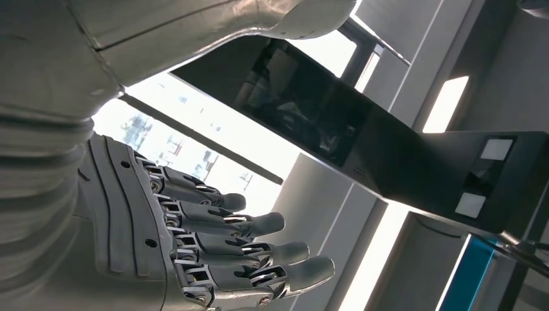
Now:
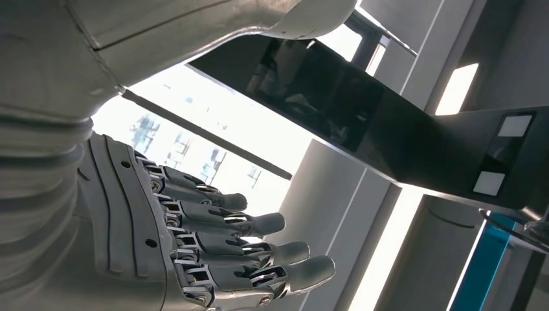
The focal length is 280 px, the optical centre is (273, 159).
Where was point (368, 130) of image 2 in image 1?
[354, 146]
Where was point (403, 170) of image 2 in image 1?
[388, 186]
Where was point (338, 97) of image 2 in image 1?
[325, 112]
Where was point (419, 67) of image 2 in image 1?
[411, 77]
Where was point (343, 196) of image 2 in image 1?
[333, 203]
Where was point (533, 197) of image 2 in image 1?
[512, 221]
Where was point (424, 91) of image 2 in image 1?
[415, 103]
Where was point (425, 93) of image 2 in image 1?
[416, 105]
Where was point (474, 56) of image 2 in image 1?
[465, 68]
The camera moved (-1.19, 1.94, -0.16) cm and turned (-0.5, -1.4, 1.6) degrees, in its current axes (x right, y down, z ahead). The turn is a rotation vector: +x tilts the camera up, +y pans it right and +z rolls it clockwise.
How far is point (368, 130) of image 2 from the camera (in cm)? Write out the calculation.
Same point in image 1: (354, 146)
Lens distortion: small
Without the rotation = (354, 146) rotated by (0.5, 1.4, -1.6) degrees = (361, 141)
Parallax in y = 141 - 130 = 11 px
Pixels from centre = 141 - 159 = -18 px
Depth = (focal length * move down - pixels from centre * move ahead) / parallax = (280 * 1.94 - (-18) * (-0.16)) / 11 = (543.2 - 2.88) / 11 = 540.32 / 11 = 49.1 cm
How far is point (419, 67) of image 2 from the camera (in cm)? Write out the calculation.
Same point in image 1: (411, 77)
Lens distortion: small
Without the rotation = (411, 77) rotated by (0.5, 1.4, -1.6) degrees = (418, 69)
Parallax in y = 69 - 67 = 2 px, too small to triangulate
Depth ~ 221.0 cm
